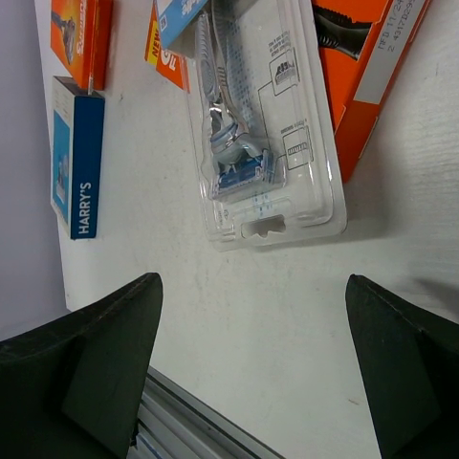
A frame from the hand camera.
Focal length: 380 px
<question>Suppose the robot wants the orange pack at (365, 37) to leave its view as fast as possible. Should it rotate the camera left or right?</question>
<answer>left</answer>
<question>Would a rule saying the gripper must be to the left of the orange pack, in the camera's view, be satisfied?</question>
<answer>yes</answer>
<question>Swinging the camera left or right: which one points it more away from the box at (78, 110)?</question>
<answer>right</answer>
